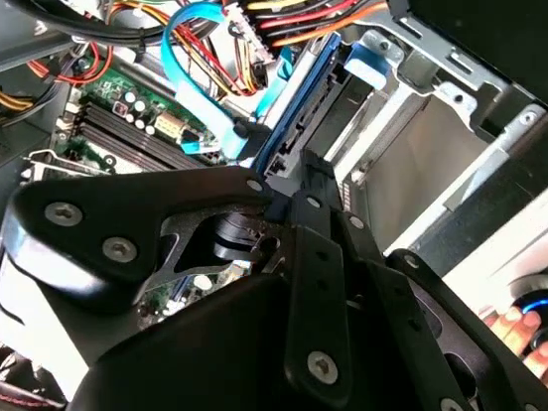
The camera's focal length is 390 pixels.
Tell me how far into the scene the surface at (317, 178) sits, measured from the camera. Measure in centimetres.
14.7 cm or so.

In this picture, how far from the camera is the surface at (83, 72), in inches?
Roughly 11.7 in from the viewpoint.

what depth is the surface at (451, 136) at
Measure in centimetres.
21.6 cm or so.

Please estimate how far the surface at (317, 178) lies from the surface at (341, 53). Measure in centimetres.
That's roughly 5.2 cm.

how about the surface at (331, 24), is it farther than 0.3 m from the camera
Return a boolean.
False

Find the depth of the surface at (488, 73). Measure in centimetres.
Around 13.3 cm.

